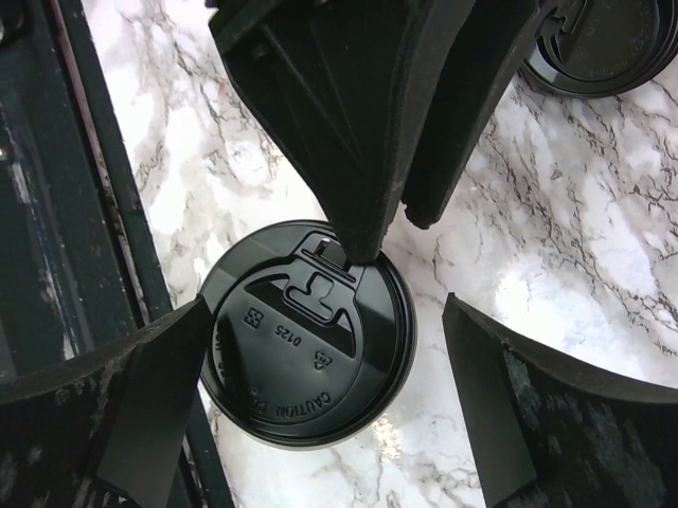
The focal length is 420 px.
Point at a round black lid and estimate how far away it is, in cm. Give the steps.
Position in the image: (307, 339)
Edges: (308, 220), (308, 448)
Size in the image = 448 - 220 = 228 px
Physical size ≈ 8.6 cm
Distance = focal length · physical size / size in the image = 420 · 8.6 / 228 = 15.8 cm
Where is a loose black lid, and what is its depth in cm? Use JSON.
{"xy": [604, 48], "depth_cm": 23.3}
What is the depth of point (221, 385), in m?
0.16
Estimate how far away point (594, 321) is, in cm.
24.0
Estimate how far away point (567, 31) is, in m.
0.23
